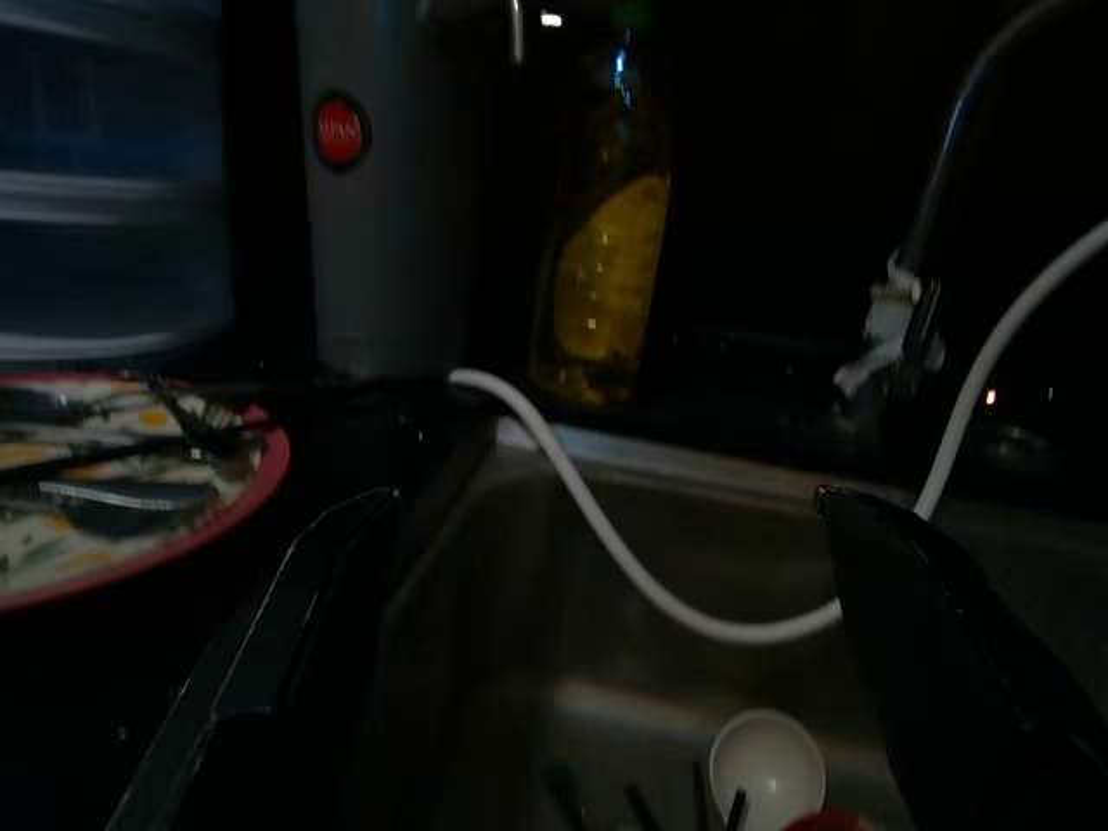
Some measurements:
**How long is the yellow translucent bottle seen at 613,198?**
23.5 centimeters

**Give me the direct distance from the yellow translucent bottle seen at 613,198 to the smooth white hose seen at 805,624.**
31.6 centimeters

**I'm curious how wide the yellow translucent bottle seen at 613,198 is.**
7.7 centimeters

